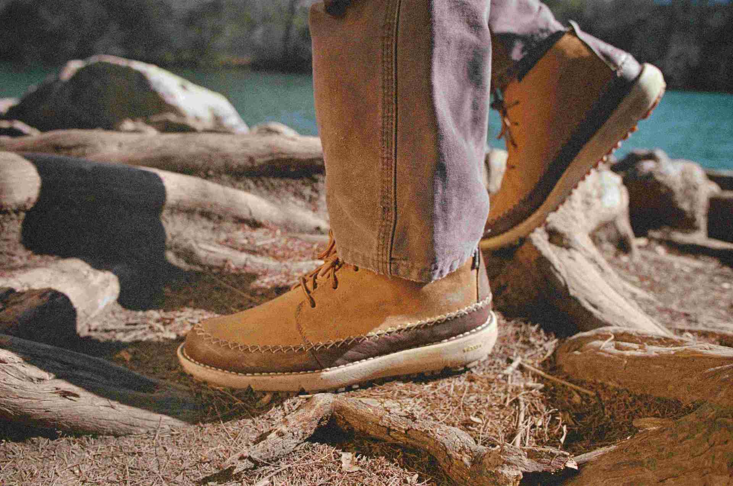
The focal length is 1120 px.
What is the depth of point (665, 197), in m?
2.84
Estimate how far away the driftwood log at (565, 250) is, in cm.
125.8
